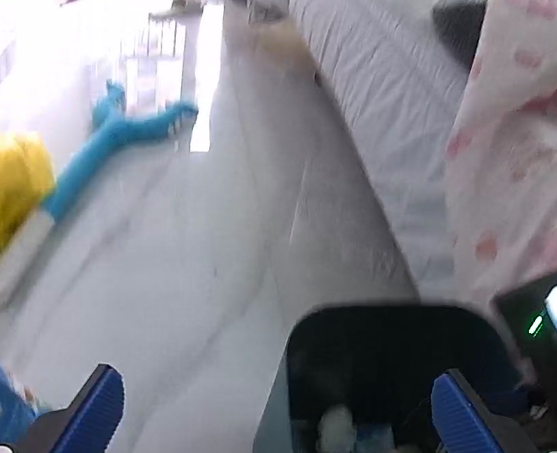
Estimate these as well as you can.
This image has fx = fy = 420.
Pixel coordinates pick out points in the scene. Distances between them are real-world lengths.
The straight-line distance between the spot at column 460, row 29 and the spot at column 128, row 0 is 160.9 cm.
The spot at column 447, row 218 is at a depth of 43.1 cm.
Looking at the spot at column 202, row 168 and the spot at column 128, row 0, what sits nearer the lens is the spot at column 202, row 168.
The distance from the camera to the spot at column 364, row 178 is 93.6 cm.
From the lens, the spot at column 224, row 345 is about 60.5 cm away.
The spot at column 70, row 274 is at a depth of 62.9 cm.
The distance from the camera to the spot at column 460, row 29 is 41.1 cm.
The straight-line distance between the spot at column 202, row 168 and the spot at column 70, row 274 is 35.6 cm.
